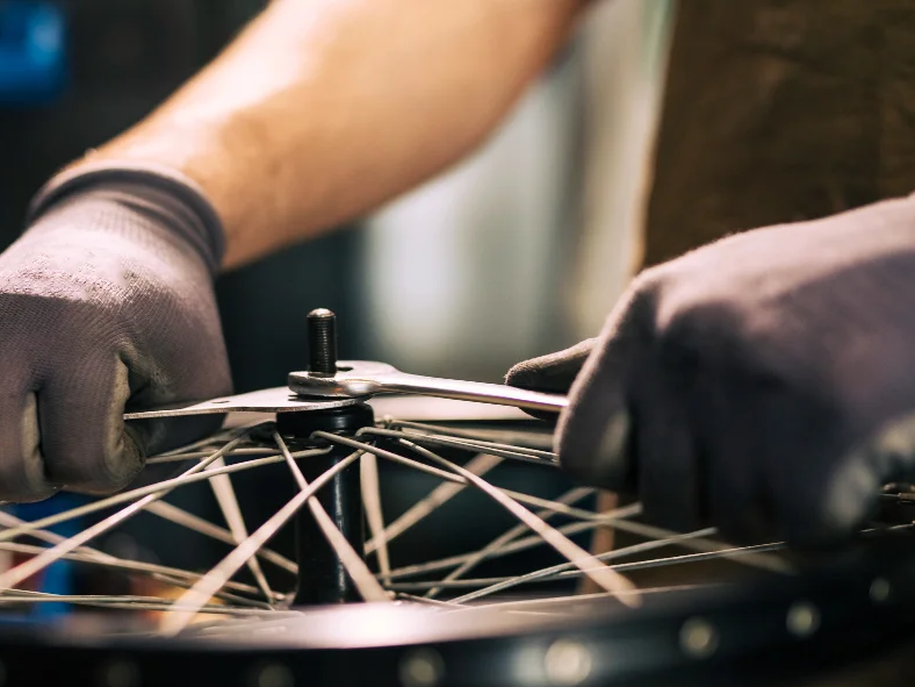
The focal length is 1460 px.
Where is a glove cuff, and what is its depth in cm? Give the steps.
Location: (156, 190)
Edge pixels: (53, 178), (221, 222)
Span in pixels = √((221 - 53)² + (222 - 178)²) = 174 px
Actual span ≈ 7.9 cm
Distance from the camera = focal length × actual span / span in pixels = 1460 × 7.9 / 174 = 66.3 cm
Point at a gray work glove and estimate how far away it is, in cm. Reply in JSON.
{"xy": [55, 350], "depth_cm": 51.5}
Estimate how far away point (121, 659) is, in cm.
35.9
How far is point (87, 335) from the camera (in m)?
0.521
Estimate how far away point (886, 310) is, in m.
0.410
